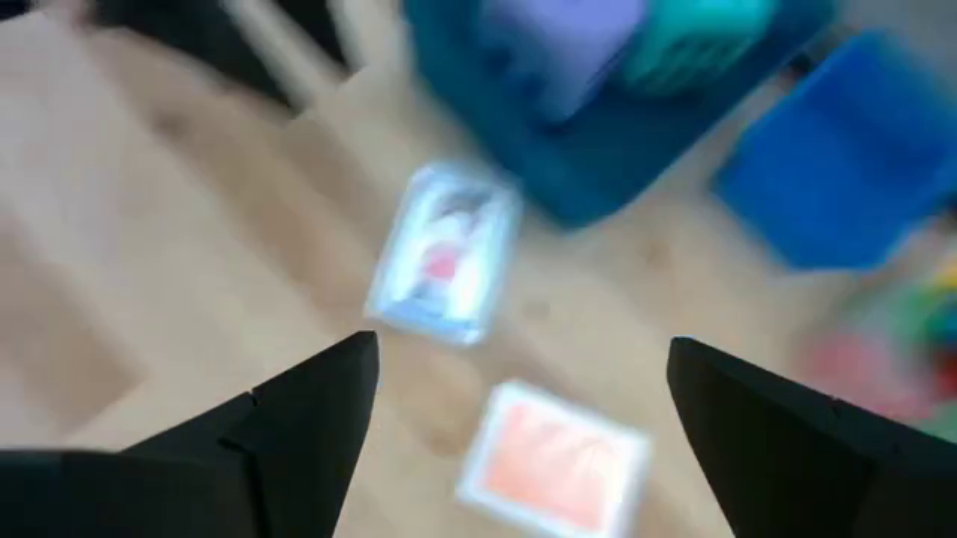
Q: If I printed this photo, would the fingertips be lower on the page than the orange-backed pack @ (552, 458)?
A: No.
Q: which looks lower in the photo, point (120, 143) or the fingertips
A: The fingertips.
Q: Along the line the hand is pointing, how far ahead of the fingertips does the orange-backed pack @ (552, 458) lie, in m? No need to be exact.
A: 0.13 m.
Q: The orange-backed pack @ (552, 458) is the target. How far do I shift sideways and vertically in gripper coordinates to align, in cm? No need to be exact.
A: Right by 3 cm and down by 14 cm.
